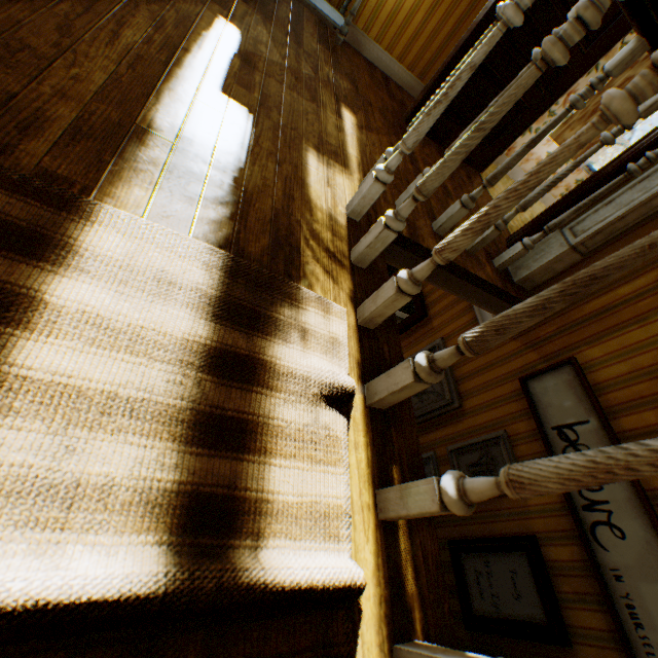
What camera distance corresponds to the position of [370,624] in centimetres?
79

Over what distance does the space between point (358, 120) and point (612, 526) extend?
316 centimetres

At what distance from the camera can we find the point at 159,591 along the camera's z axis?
559mm

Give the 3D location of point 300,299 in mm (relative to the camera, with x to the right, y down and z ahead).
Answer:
(-101, -105, 1176)

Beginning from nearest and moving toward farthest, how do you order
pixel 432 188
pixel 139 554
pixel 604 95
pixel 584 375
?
pixel 139 554 → pixel 604 95 → pixel 432 188 → pixel 584 375

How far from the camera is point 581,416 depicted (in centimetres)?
221

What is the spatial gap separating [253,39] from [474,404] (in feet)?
10.7

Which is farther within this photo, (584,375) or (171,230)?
(584,375)

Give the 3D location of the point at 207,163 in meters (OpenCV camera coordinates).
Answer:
(-0.48, -0.65, 1.30)

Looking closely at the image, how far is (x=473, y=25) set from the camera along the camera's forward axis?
2654mm

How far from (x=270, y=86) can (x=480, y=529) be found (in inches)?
136

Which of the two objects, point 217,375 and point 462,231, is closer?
point 217,375

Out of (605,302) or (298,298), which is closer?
(298,298)

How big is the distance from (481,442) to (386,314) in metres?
2.09

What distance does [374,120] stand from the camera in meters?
2.73

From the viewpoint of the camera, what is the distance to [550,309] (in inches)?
28.5

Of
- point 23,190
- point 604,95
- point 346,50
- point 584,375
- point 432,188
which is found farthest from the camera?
point 346,50

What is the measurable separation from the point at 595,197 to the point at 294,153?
6.26 ft

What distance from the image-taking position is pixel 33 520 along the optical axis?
0.56 metres

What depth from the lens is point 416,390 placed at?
1035mm

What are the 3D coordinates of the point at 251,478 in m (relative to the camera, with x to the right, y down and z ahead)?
(-0.18, 0.36, 0.78)

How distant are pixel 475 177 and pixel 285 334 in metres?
3.63

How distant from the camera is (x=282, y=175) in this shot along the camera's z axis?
1557mm
